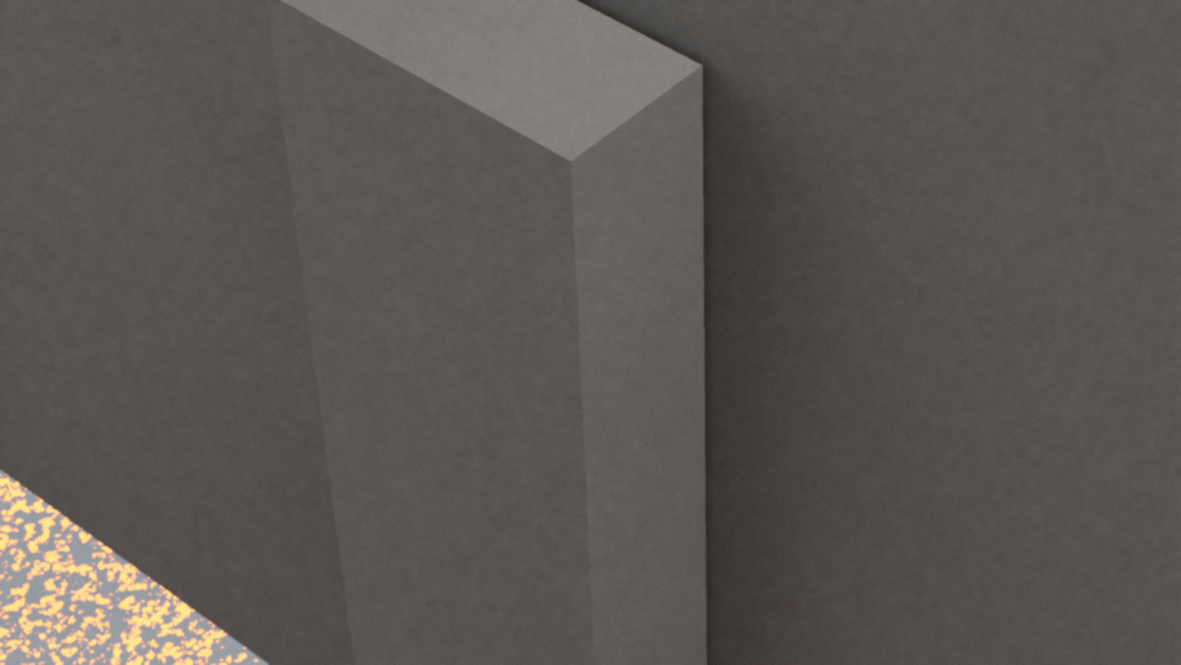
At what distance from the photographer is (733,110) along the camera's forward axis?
1.233 ft

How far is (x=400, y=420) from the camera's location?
425 mm

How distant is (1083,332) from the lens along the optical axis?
0.35 m

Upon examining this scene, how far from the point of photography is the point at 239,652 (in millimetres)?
672

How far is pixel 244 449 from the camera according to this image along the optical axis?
52.8cm

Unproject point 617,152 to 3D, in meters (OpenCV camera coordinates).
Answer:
(0.003, -0.023, 0.367)

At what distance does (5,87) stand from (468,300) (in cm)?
15.5

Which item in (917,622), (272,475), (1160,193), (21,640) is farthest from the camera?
(21,640)

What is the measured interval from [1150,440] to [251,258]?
184 mm

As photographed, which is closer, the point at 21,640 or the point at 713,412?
the point at 713,412

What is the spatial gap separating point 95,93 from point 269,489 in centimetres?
8.2

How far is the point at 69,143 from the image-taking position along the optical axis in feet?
1.67

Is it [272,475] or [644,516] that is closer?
[644,516]

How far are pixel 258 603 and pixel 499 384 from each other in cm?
17.3

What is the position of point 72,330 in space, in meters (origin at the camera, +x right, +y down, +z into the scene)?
(-0.098, 0.000, 0.551)

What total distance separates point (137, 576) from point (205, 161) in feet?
0.76

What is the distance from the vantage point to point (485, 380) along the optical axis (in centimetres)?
40.2

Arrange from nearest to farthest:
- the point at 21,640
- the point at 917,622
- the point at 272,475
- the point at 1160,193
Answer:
the point at 1160,193
the point at 917,622
the point at 272,475
the point at 21,640

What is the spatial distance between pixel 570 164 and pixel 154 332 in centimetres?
18.5

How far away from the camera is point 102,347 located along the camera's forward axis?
546 millimetres

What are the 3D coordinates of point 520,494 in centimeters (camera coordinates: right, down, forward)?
(-1.0, 2.3, 41.2)

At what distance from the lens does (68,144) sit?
511 mm
